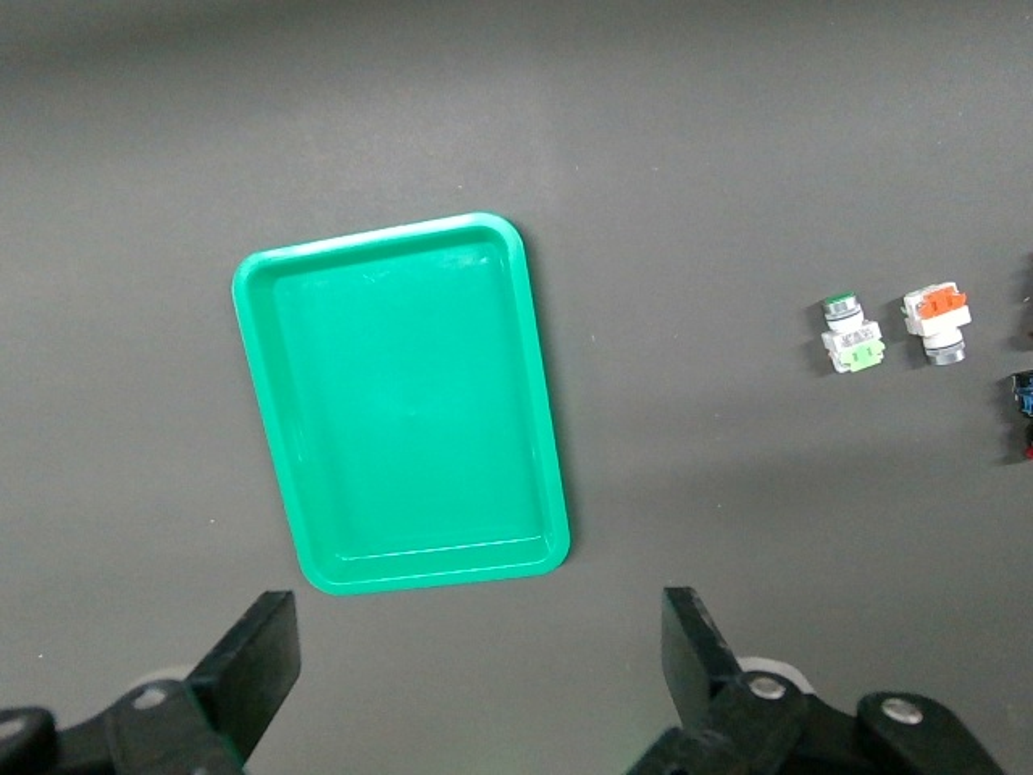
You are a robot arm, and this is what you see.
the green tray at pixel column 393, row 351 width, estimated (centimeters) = 26
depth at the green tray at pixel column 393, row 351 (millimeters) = 577
